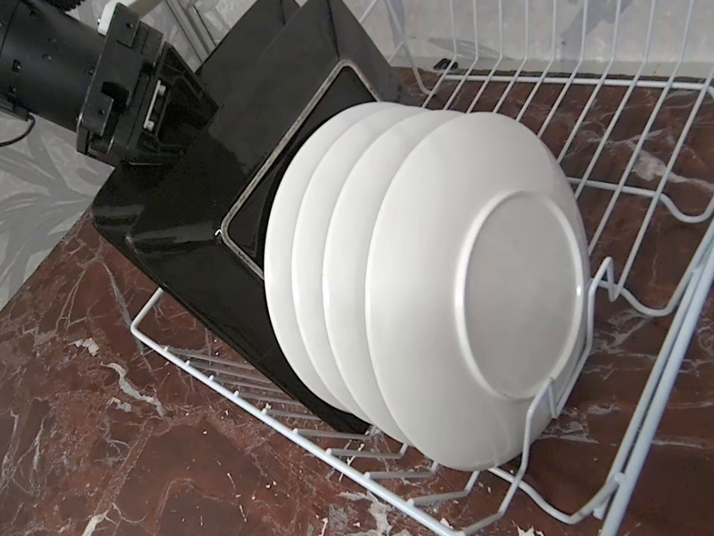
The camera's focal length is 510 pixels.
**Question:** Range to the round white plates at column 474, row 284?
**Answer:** 28.5 cm

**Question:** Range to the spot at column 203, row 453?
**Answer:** 43.1 cm

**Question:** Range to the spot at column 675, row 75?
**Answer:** 50.2 cm

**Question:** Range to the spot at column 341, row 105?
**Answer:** 33.6 cm

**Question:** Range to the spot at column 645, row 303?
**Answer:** 39.2 cm

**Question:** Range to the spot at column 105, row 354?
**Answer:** 54.2 cm

